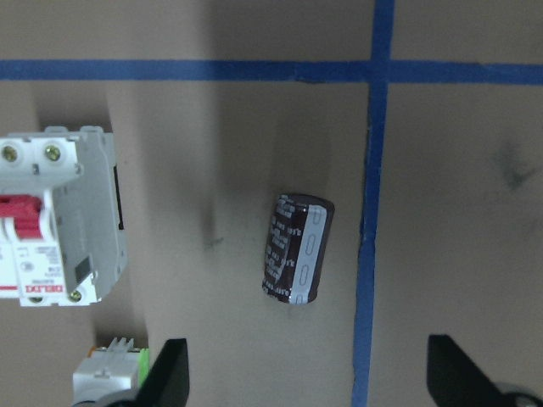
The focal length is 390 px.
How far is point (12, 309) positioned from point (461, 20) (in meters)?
0.288

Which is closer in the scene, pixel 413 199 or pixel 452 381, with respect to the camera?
pixel 452 381

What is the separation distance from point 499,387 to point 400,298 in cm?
9.4

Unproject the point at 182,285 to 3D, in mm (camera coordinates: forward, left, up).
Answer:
(225, 53, -47)

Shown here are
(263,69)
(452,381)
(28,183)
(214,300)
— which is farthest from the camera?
(214,300)

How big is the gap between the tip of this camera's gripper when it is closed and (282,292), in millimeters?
38

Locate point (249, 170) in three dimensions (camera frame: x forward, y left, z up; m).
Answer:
(0.207, 0.013, 0.017)

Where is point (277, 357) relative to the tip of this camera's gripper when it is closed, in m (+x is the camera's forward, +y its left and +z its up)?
(0.079, 0.011, -0.036)

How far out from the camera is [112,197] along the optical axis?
0.198 metres

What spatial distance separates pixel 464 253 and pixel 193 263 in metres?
0.153

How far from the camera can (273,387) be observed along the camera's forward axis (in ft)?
0.804

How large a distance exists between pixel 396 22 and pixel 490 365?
21.0cm

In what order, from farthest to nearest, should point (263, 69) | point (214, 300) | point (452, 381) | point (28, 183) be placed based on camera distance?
point (214, 300) > point (263, 69) > point (28, 183) > point (452, 381)

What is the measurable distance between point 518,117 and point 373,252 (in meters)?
0.102

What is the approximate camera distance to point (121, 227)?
212mm

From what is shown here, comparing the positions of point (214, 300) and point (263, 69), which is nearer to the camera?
point (263, 69)

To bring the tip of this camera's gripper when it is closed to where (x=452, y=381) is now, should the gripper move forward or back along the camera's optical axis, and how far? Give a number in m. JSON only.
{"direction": "back", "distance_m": 0.036}

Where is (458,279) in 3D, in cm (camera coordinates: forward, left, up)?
(22.6, -10.6, -4.4)

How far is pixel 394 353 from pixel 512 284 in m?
0.080

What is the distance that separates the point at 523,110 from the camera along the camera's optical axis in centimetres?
20.1

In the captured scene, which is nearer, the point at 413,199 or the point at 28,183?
the point at 28,183

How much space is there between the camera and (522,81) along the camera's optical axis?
0.647 feet

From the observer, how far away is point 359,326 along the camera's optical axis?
234 millimetres

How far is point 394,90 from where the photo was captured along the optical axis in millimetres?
197

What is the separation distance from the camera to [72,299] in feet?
0.587

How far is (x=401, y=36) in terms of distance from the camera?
0.191 m

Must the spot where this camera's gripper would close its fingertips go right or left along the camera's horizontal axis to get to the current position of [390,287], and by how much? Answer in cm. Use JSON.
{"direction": "right", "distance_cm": 5.5}
